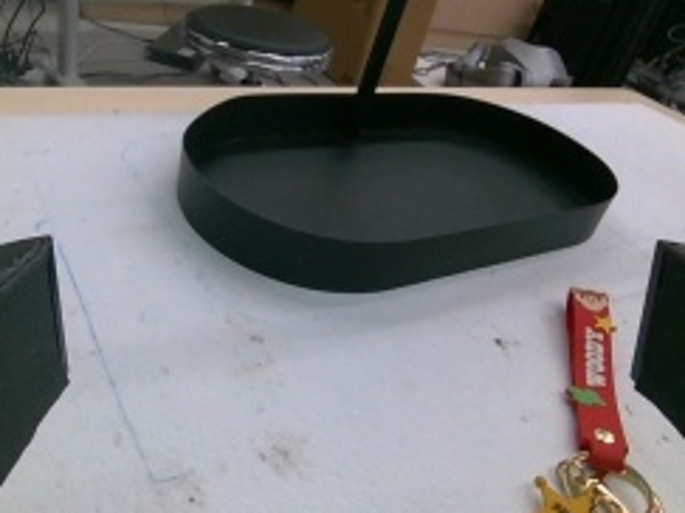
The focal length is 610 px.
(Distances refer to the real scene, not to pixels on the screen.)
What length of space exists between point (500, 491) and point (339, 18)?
224.6 cm

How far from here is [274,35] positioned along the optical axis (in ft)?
4.056

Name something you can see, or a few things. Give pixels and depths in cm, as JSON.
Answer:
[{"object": "black oval tray", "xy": [396, 195], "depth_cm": 38.5}, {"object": "red strap keychain", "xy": [590, 379], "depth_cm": 27.7}]

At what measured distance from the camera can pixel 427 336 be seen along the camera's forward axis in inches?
11.14

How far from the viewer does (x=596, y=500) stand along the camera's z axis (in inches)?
9.08

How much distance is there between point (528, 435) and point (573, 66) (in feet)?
9.596

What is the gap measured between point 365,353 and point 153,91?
0.318 m

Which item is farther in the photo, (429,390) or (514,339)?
(514,339)

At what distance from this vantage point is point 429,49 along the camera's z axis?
280.1cm

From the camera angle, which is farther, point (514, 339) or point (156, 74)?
point (156, 74)

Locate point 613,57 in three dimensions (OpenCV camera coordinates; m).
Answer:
(0.956, -0.709, 2.231)

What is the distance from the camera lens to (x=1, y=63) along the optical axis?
1.739 meters

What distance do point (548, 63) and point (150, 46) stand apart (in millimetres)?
1633

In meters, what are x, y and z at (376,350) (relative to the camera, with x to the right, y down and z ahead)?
(0.014, 0.040, 0.267)

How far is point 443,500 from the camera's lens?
21.6 cm

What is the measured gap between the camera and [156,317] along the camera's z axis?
24.8 centimetres

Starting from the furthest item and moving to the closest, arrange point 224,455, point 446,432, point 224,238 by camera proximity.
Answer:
point 224,238 → point 446,432 → point 224,455

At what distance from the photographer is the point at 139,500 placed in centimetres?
18.5
